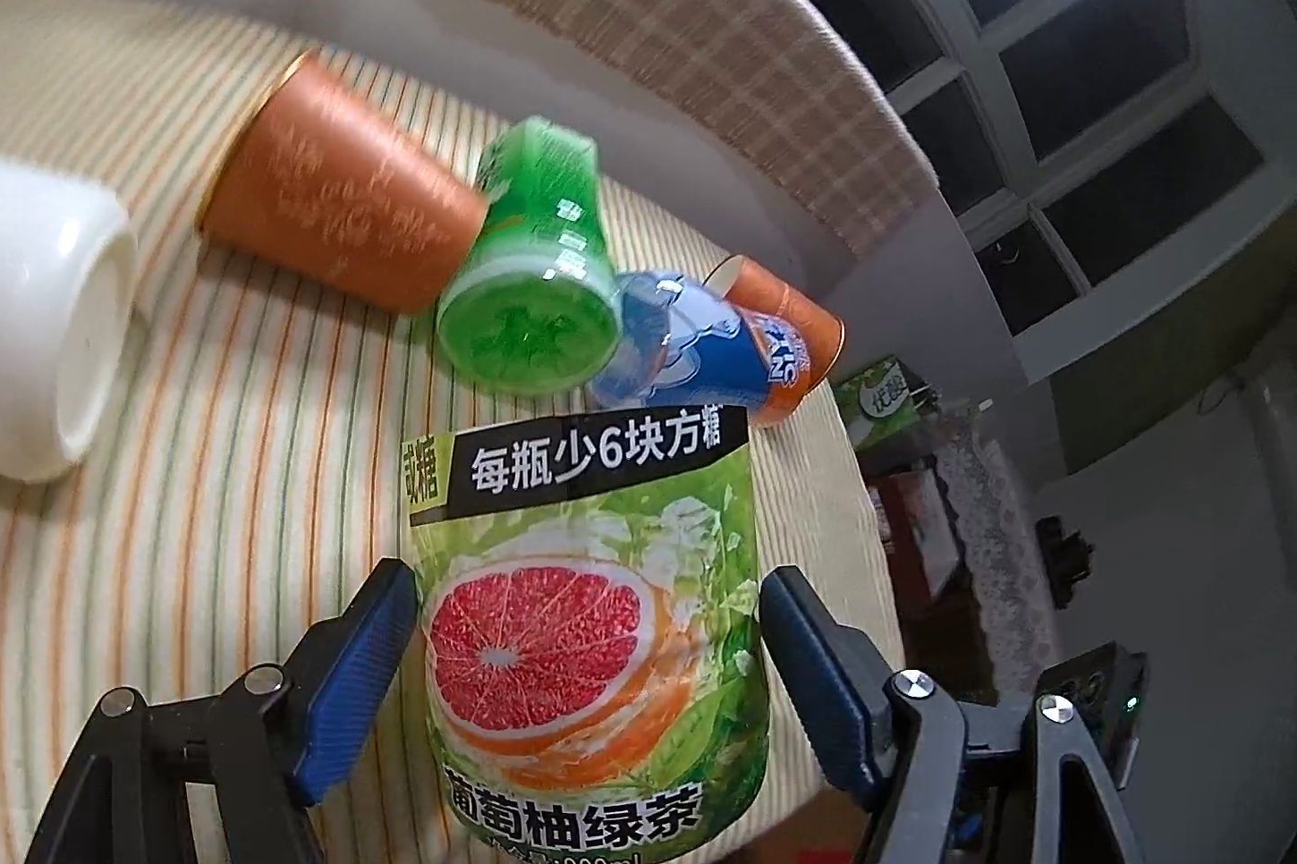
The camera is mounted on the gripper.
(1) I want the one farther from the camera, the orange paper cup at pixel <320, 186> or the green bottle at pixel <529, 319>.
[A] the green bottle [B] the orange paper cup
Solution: A
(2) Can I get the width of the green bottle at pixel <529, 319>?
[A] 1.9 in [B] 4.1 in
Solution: A
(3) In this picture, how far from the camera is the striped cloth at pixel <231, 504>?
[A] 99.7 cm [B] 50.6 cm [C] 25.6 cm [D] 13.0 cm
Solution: D
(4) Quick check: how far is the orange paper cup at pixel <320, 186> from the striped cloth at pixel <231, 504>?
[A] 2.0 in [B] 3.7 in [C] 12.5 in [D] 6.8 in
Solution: B
